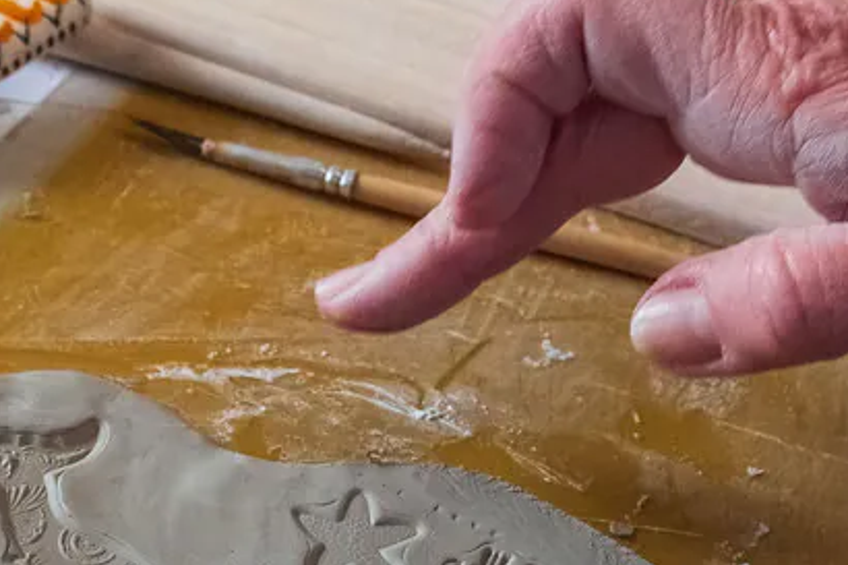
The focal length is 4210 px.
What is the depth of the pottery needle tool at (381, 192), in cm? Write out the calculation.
Opposite edges: (133, 122), (682, 263)
Physical span parallel to the image plane ≈ 11.2 cm
Span in pixels = √((682 - 133)² + (263 - 122)²) = 567 px
Depth = focal length × physical span / span in pixels = 4210 × 11.2 / 567 = 83.2 cm
